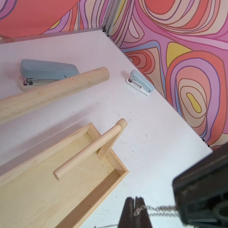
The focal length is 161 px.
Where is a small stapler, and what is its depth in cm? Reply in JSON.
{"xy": [139, 82], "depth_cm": 59.3}
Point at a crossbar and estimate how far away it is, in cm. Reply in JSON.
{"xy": [1, 110], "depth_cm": 13.1}
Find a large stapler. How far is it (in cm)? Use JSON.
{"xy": [45, 72], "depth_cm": 40.1}
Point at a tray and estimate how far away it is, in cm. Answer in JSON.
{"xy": [26, 211], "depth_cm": 29.1}
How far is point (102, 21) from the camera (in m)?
0.734
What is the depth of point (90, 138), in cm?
42.2
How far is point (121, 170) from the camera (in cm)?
39.5
